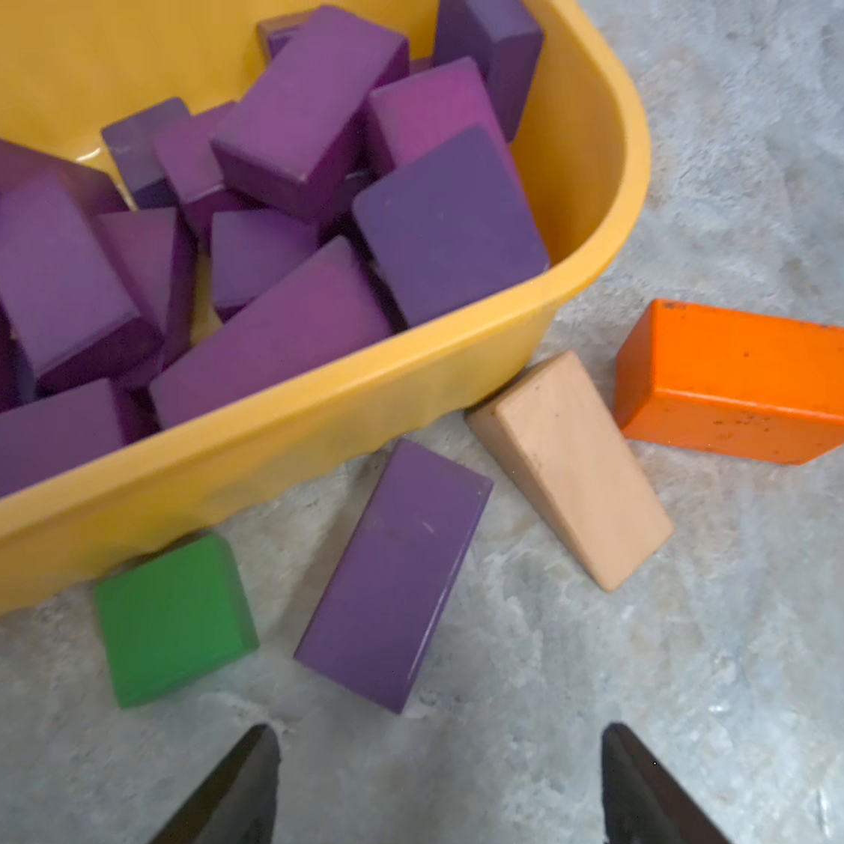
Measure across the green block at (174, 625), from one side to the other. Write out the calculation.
Physical size ≈ 3.0 cm
Edges: (144, 561), (199, 677)
Apparent size = √((199 − 144)² + (677 − 561)²) = 128 px
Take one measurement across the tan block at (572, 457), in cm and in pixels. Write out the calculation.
Physical size ≈ 6.1 cm
Edges: (515, 380), (647, 558)
Apparent size = √((647 − 515)² + (558 − 380)²) = 222 px
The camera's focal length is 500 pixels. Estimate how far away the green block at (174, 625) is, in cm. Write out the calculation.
Distance from the camera = focal length × physical size / apparent size = 500 × 3.0 / 128 = 11.7 cm
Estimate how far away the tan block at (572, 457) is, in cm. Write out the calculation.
Distance from the camera = focal length × physical size / apparent size = 500 × 6.1 / 222 = 13.7 cm
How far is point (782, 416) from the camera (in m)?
0.132
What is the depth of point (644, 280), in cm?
17.8
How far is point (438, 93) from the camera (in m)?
0.127
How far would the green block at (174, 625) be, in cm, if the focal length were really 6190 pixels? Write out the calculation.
Distance from the camera = focal length × physical size / apparent size = 6190 × 3.0 / 128 = 145.1 cm
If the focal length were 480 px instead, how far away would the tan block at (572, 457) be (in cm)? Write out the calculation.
Distance from the camera = focal length × physical size / apparent size = 480 × 6.1 / 222 = 13.2 cm
